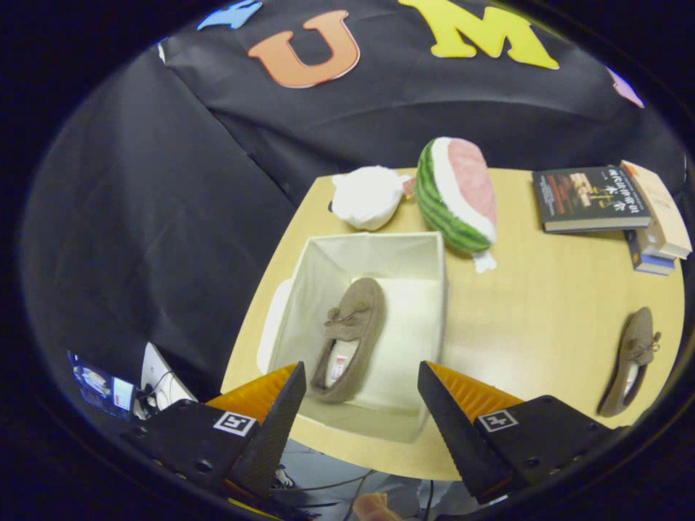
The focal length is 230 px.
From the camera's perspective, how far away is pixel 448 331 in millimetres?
337

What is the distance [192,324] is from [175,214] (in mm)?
491

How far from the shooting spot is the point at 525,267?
12.98 inches

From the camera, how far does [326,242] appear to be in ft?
1.11

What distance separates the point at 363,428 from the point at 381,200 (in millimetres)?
441

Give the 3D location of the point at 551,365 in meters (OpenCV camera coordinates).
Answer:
(0.313, 0.189, 0.217)

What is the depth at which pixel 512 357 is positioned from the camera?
0.26 metres

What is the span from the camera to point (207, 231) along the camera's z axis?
74.3 cm

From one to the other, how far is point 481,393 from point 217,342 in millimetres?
1059

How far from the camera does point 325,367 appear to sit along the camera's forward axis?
34.1 centimetres

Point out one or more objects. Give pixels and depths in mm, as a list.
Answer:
- white storage box (303, 289): 318 mm
- watermelon-slice plush (459, 194): 334 mm
- wooden table (535, 311): 282 mm

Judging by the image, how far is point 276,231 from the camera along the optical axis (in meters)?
0.98

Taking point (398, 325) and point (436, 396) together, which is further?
point (398, 325)

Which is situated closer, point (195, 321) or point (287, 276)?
point (287, 276)

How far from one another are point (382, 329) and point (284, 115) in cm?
77.8

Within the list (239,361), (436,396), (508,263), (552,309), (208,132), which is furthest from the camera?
(208,132)

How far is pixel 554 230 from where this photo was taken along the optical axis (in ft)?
1.05

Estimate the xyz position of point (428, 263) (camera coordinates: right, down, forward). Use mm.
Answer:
(119, 4, 328)
